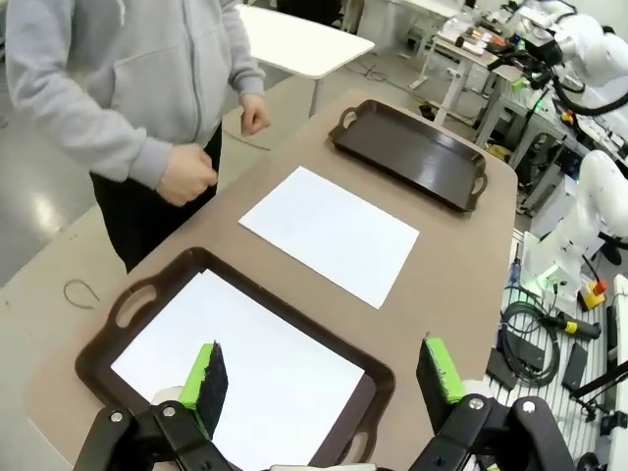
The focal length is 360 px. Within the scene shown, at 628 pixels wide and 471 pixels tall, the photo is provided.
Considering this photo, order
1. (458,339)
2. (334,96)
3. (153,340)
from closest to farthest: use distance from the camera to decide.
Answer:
(153,340), (458,339), (334,96)

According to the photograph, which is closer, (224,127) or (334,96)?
(224,127)

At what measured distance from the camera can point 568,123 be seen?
1855mm

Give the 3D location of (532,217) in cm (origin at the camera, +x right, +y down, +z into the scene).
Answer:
(159.1, -13.0, 221.1)

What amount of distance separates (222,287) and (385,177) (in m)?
0.461

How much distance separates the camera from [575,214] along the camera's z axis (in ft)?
2.464

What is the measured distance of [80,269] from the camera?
4.709 ft

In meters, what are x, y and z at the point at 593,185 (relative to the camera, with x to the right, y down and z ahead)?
(0.722, -0.127, 0.698)

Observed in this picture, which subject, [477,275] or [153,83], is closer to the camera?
[153,83]

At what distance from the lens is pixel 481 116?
2.768m

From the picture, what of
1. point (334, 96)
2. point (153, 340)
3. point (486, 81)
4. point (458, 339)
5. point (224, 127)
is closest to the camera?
point (153, 340)

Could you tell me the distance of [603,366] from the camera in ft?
2.417

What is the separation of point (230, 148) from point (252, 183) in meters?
1.581

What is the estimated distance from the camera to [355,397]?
474mm

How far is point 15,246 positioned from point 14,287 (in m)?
0.271

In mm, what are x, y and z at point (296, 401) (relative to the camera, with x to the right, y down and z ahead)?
(-21, 231, 456)

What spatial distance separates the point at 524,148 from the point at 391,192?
1734 mm

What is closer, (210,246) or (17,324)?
(210,246)

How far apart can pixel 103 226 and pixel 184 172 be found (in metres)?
1.428

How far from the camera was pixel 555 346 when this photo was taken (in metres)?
0.750

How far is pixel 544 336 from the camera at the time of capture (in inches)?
30.44

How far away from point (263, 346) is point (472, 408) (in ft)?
1.457

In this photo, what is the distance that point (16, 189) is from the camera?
1.640 m
